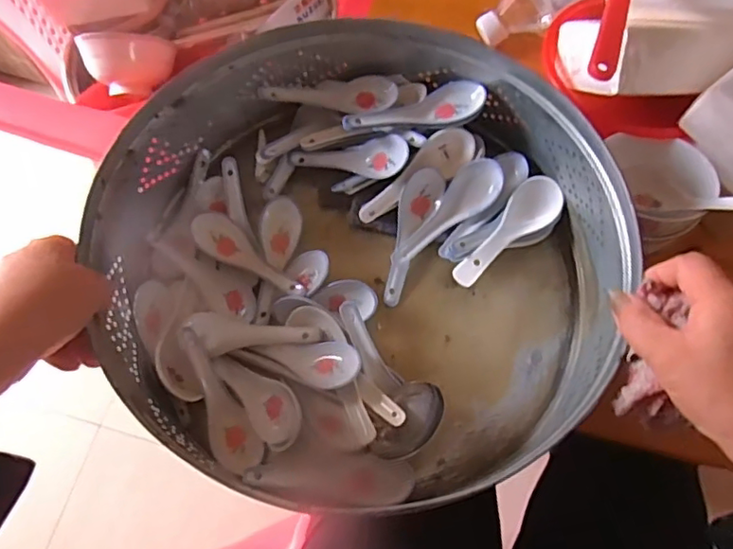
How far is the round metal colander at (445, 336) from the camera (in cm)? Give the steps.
Edge pixels: (77, 258), (641, 258)
Real size parallel to the image plane ≈ 46.8 cm
Size in the image = 641 - 77 = 564 px
Focal length ≈ 580 px
Depth = focal length × real size / size in the image = 580 × 46.8 / 564 = 48.1 cm
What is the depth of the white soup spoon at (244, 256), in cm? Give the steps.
Edge pixels: (200, 213), (289, 293)
Real size parallel to the image plane ≈ 10.7 cm
Size in the image = √((289 - 200)² + (293 - 213)²) = 120 px
Depth = focal length × real size / size in the image = 580 × 10.7 / 120 = 51.7 cm
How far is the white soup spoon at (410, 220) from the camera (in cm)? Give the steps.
Edge pixels: (437, 171), (383, 302)
Real size parallel to the image plane ≈ 12.6 cm
Size in the image = √((437 - 383)² + (302 - 171)²) = 142 px
Depth = focal length × real size / size in the image = 580 × 12.6 / 142 = 51.5 cm
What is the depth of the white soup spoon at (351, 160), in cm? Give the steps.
Edge pixels: (294, 165), (408, 145)
Real size parallel to the image plane ≈ 10.7 cm
Size in the image = √((408 - 294)² + (165 - 145)²) = 116 px
Depth = focal length × real size / size in the image = 580 × 10.7 / 116 = 53.5 cm
